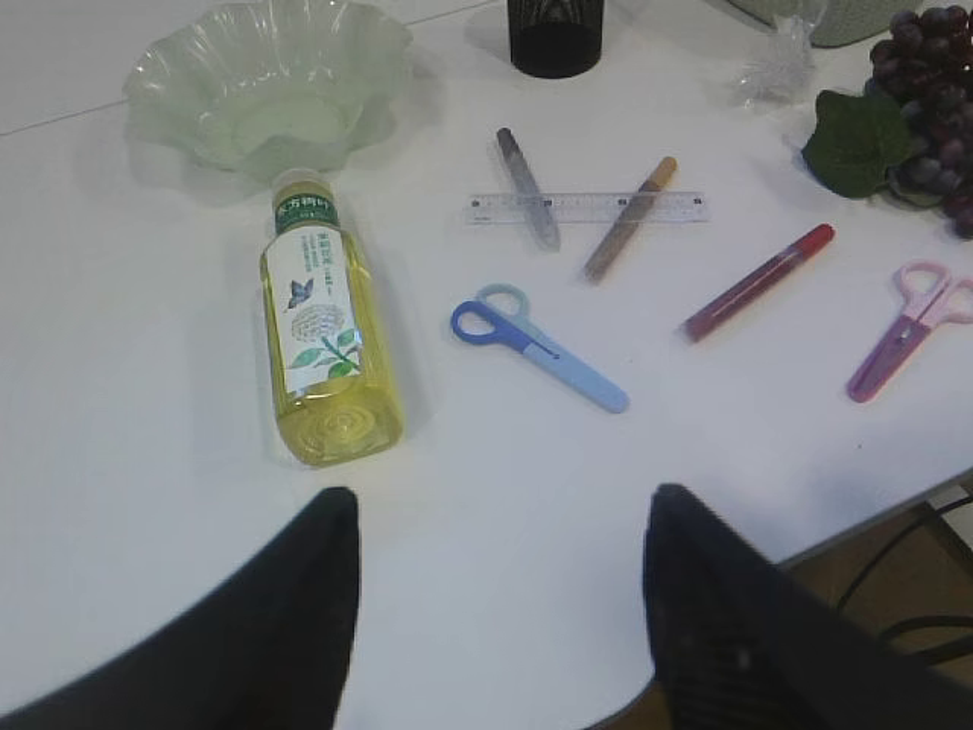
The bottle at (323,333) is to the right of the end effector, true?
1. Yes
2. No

2

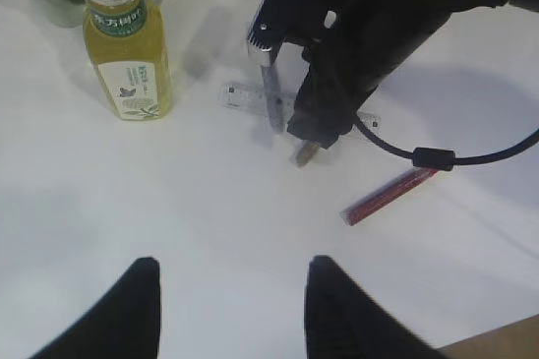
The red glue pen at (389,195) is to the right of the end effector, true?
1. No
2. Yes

2

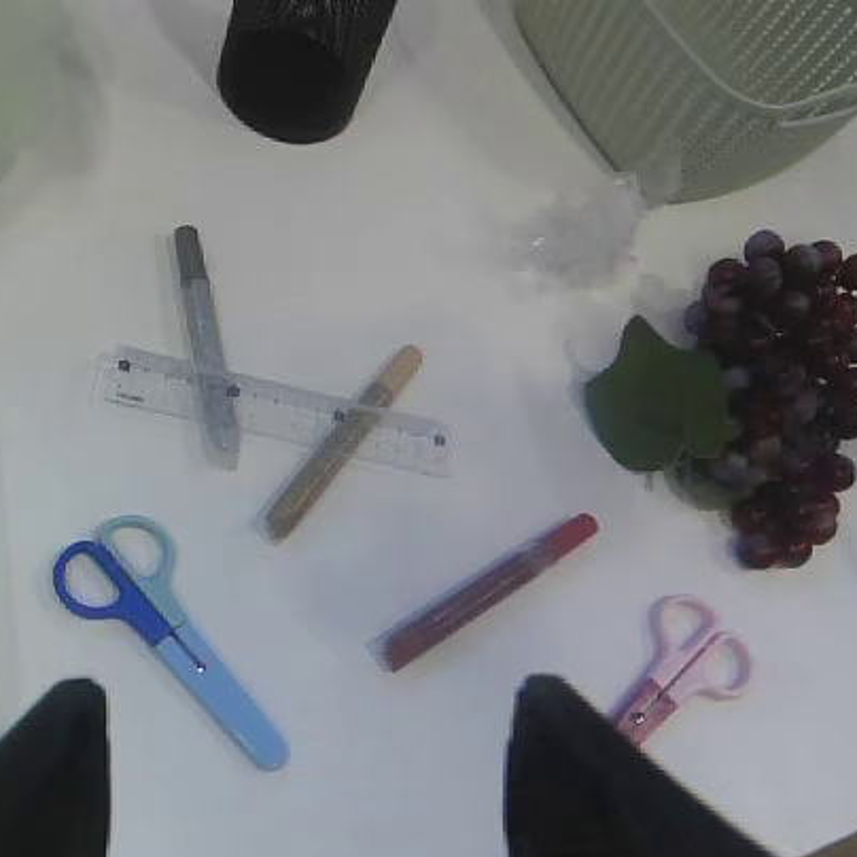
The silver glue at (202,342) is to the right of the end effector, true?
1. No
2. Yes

1

